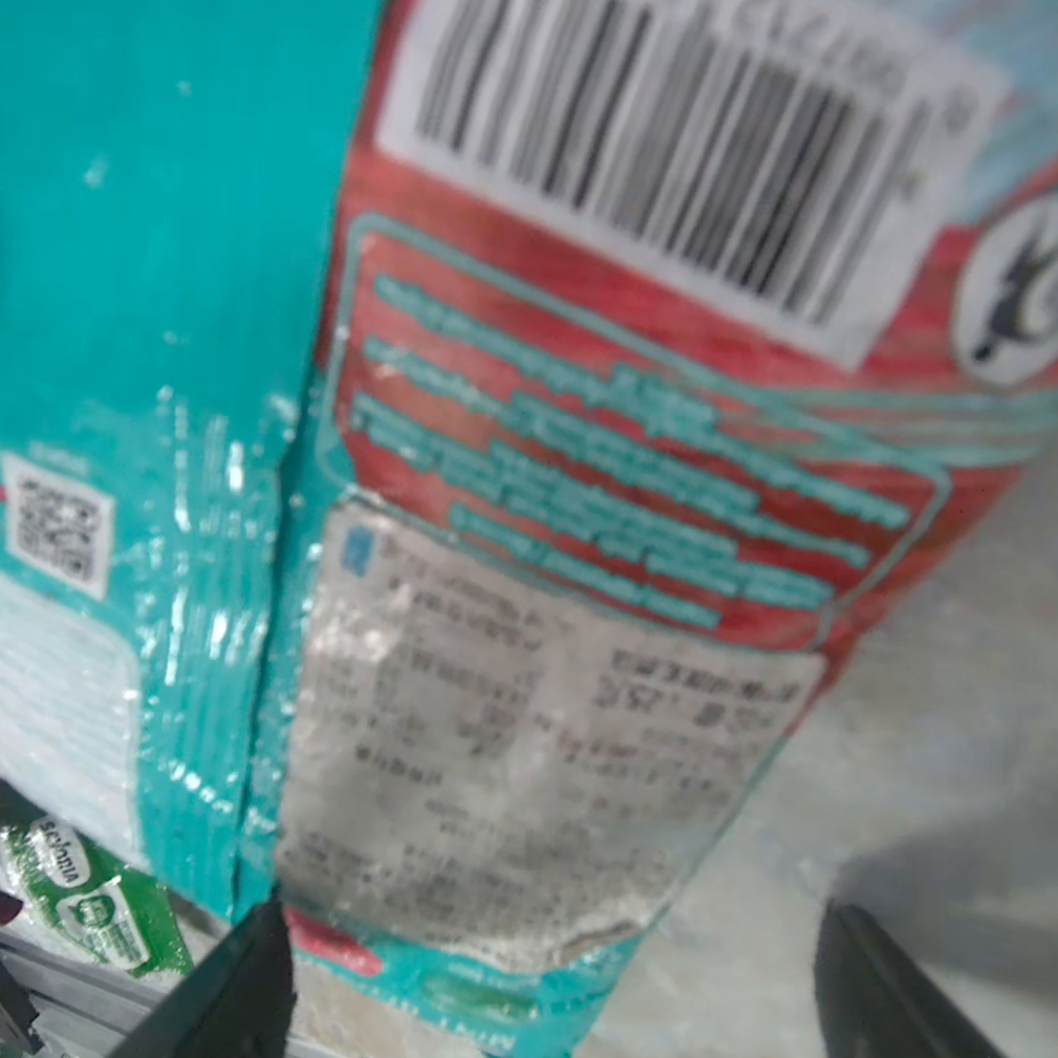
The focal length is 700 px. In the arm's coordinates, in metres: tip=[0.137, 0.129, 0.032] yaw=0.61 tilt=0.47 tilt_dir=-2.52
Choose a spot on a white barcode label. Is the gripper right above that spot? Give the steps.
White barcode label: pixel (655, 89)
Spot straight below the gripper: (549, 945)
Gap right in the image: about 0.010 m
Gap up in the image: about 0.092 m
Image right, in the arm's axes = (cos(yaw), sin(yaw)) = (cos(0.61), sin(0.61)) = (0.820, 0.573)
Image up, in the arm's axes = (-sin(yaw), cos(yaw)) = (-0.573, 0.820)
Move = gap right * image right + gap up * image up = 0.010 * (0.820, 0.573) + 0.092 * (-0.573, 0.820) = (-0.045, 0.081) m
Goal = tip + move = (0.137, 0.129) + (-0.045, 0.081) = (0.092, 0.210) m
Distance to move = sqrt((-0.045)^2 + 0.081^2) = 0.093 m
Lined up (within 0.02 m)? 0.093 >= 0.02, so no
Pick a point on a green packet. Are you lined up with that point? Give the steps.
Green packet: pixel (96, 906)
Spot straight below the gripper: (549, 945)
Gap right in the image: about -0.143 m
Gap up in the image: about -0.082 m, ignoring height (the point only appears above the landing spot because of the viewpoint)
Image right, in the arm's axes = (cos(yaw), sin(yaw)) = (cos(0.61), sin(0.61)) = (0.820, 0.573)
Image up, in the arm's axes = (-sin(yaw), cos(yaw)) = (-0.573, 0.820)
Move = gap right * image right + gap up * image up = -0.143 * (0.820, 0.573) + (-0.082) * (-0.573, 0.820) = (-0.070, -0.149) m
Goal = tip + move = (0.137, 0.129) + (-0.070, -0.149) = (0.067, -0.020) m
Distance to move = sqrt((-0.070)^2 + (-0.149)^2) = 0.165 m
Lined up (within 0.02 m)? 0.165 >= 0.02, so no
